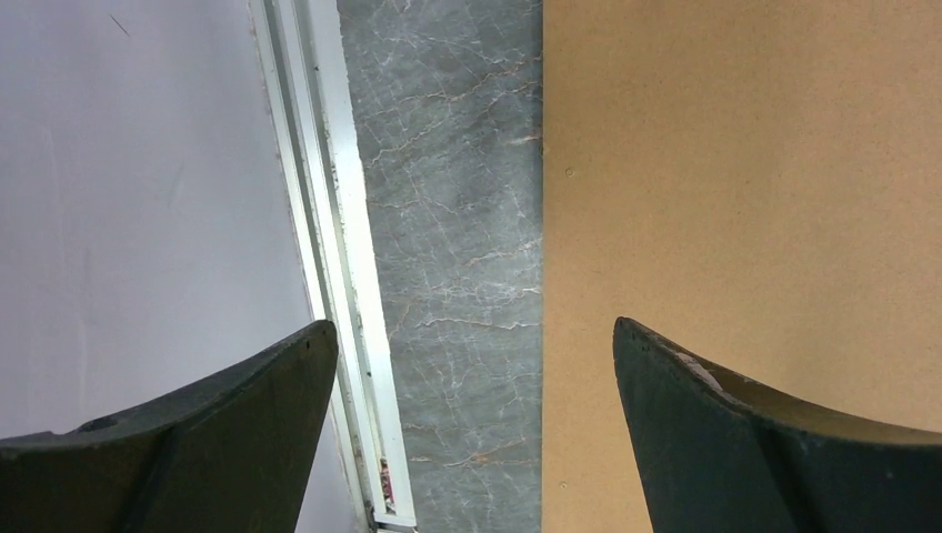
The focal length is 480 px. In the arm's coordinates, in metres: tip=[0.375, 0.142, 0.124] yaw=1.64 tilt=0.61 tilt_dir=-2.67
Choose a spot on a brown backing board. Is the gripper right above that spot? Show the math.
Brown backing board: pixel (743, 111)
Spot straight below the gripper: (530, 237)
Offset right in the image: about 0.092 m
Offset up in the image: about 0.064 m
Image right, in the arm's axes = (cos(yaw), sin(yaw)) = (cos(1.64), sin(1.64)) = (-0.069, 0.998)
Image up, in the arm's axes = (-sin(yaw), cos(yaw)) = (-0.998, -0.069)
Move = offset right * image right + offset up * image up = 0.092 * (-0.069, 0.998) + 0.064 * (-0.998, -0.069) = (-0.070, 0.087) m
Goal = tip + move = (0.375, 0.142) + (-0.070, 0.087) = (0.305, 0.229) m
Length of the move = sqrt((-0.070)^2 + 0.087^2) = 0.112 m
Lined up (within 0.02 m)? 0.112 >= 0.02, so no
